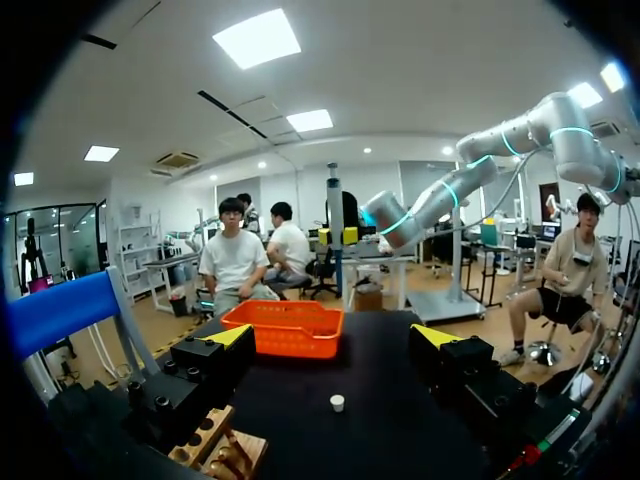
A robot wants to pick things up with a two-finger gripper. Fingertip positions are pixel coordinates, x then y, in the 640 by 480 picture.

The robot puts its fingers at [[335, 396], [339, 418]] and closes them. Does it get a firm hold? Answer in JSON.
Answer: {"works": true}

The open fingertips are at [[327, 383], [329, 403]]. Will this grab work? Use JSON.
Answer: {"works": false, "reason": "finger_hits_object"}

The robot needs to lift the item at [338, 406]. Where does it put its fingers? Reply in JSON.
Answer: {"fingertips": [[325, 407], [350, 406]]}

